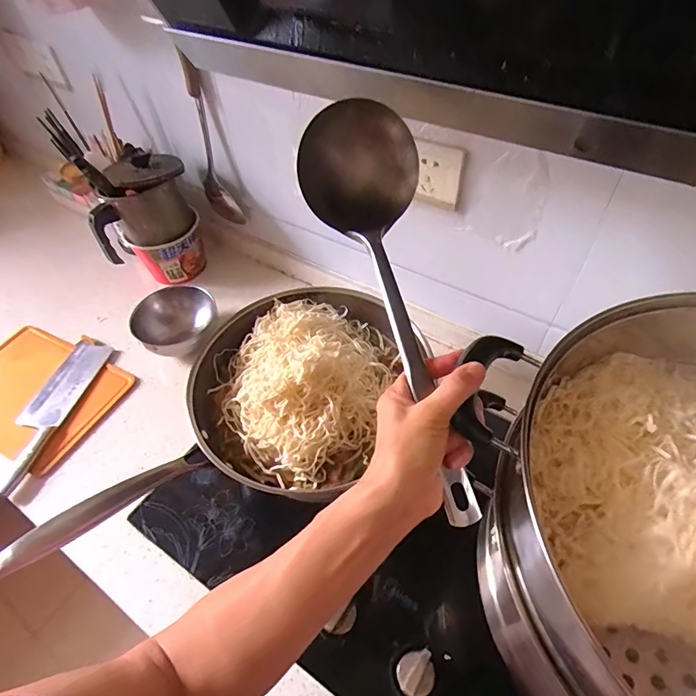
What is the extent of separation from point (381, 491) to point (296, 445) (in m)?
0.237

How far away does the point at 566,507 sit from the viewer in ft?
1.089

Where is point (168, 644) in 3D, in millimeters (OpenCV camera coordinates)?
(-123, 204, 302)

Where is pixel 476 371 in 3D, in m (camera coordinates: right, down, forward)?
(0.094, 0.017, 0.322)

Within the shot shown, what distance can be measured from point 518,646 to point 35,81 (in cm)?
127.7

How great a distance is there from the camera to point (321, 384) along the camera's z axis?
1.727ft

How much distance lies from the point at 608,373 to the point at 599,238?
0.658 feet

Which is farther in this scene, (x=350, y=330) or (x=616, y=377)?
(x=350, y=330)

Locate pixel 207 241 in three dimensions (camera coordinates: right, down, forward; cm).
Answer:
(-30.9, -23.3, 96.6)

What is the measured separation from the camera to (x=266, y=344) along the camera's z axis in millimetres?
610

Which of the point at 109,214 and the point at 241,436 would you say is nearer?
the point at 241,436

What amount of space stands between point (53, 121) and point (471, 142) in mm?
796

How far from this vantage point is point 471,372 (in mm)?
318

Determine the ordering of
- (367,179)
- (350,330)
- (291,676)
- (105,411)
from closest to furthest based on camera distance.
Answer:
(367,179) → (291,676) → (350,330) → (105,411)

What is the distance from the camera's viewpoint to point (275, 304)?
0.652 m

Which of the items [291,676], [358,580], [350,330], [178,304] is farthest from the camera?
[178,304]

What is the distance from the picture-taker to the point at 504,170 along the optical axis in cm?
53.5

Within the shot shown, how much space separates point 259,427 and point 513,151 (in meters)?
0.445

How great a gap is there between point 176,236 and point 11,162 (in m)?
0.639

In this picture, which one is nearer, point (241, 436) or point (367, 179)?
point (367, 179)

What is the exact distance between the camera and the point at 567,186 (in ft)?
1.646

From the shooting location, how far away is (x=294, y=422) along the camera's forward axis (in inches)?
20.49

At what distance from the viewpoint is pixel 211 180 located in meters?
0.837
